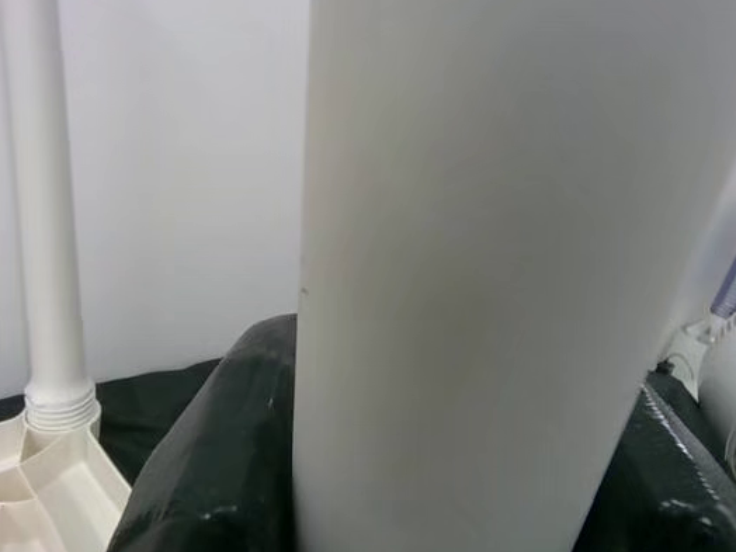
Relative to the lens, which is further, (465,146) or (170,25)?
(170,25)

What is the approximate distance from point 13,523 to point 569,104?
1.428 feet

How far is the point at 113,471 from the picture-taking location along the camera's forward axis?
0.403 m

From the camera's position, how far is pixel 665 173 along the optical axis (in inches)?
2.24

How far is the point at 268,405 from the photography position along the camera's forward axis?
63mm

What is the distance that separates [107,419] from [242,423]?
474 mm

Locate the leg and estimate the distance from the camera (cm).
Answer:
(467, 312), 5.8 cm

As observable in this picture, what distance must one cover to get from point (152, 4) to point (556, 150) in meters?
0.505

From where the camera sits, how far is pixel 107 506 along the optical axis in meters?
0.393

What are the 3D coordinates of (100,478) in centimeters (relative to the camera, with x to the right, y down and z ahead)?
(-19.9, 15.0, 41.0)

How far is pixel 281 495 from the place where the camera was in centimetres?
5.9

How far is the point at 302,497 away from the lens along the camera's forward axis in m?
0.061

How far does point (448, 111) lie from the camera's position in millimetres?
55

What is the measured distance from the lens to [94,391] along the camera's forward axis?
1.597ft

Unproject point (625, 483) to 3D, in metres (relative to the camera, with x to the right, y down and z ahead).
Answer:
(0.027, 0.022, 0.058)

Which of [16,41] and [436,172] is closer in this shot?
[436,172]

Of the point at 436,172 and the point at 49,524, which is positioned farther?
the point at 49,524

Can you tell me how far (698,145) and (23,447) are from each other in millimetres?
480
